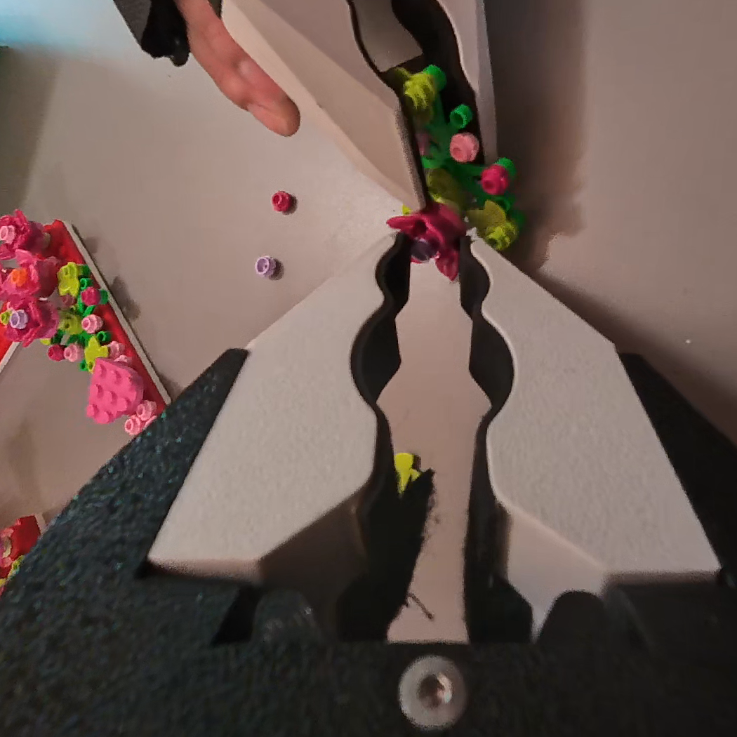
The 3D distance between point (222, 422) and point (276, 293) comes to 12.6 cm.
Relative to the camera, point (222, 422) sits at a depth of 8.6 cm.
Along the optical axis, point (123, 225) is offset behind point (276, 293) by 5.4 cm.
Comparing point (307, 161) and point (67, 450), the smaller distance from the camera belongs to point (307, 161).
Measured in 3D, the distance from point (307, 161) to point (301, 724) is 18.2 cm.
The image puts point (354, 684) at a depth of 5.4 cm.
